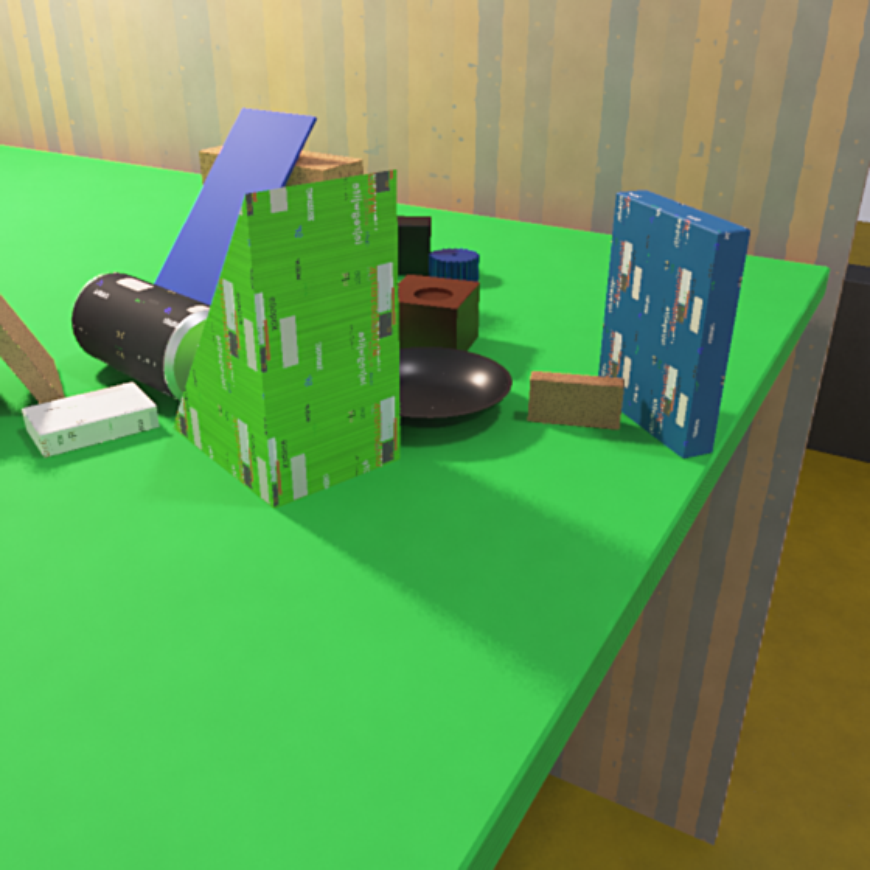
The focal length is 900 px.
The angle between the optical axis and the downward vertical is 62°.
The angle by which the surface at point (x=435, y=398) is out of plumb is 90°.
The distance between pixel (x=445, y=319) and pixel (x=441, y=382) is 2.1 inches.
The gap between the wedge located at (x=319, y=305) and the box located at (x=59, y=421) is 0.3 inches.
